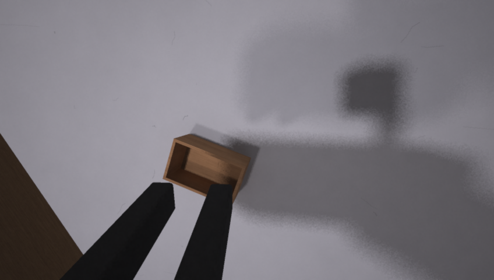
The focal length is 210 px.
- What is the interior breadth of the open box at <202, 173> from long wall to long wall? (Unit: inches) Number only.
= 1.3
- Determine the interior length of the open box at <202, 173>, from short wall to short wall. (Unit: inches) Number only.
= 2.4
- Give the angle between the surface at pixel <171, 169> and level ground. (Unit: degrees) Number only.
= 90
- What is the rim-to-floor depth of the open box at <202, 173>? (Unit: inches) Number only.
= 1.1
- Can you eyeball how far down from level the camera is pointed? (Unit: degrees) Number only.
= 77
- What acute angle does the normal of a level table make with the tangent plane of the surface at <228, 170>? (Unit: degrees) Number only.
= 90
